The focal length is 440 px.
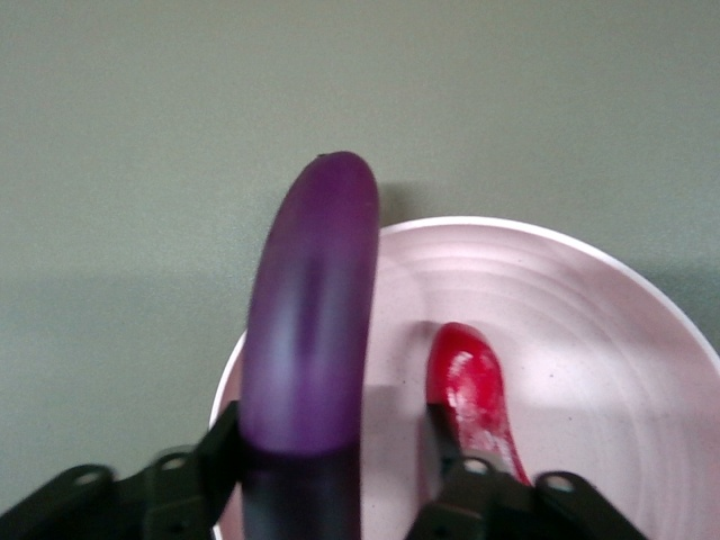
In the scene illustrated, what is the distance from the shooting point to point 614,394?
0.170 m

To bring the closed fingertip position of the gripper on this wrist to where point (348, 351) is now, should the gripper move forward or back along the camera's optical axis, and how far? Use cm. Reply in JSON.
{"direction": "back", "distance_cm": 4.9}

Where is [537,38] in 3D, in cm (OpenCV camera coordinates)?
(7.3, -10.0, 18.2)

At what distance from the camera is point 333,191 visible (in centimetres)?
12.9

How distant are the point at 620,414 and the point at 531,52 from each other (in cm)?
15.2

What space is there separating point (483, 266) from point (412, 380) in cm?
5.7

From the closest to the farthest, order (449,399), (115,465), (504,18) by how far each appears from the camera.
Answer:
(449,399) → (504,18) → (115,465)

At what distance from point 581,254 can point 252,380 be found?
0.414 feet

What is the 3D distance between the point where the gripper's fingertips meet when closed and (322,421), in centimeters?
5.9

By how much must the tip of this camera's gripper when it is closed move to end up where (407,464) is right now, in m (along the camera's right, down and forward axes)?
(0.029, 0.019, 0.022)

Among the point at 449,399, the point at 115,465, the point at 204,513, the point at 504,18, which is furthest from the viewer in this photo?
the point at 115,465

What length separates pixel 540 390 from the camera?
0.176 meters

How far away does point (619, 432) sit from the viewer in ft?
0.558

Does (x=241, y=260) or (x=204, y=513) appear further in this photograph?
(x=241, y=260)

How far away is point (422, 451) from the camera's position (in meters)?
0.186

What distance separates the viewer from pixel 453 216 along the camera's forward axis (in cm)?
18.7

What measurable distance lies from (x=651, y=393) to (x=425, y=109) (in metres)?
0.146

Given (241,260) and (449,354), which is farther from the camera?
(241,260)

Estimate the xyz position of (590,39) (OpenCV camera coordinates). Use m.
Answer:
(0.094, -0.097, 0.179)

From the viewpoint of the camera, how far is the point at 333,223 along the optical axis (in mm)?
122

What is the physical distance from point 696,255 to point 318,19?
19.0cm

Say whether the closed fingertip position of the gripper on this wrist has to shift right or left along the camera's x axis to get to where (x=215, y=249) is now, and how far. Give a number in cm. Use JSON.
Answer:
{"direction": "left", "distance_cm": 6.0}

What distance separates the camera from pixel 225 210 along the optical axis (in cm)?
20.5

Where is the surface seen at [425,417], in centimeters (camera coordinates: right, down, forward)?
(2.2, 5.1, 15.5)

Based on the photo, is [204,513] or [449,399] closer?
[204,513]

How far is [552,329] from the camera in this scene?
0.175 metres

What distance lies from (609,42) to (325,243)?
0.154 metres
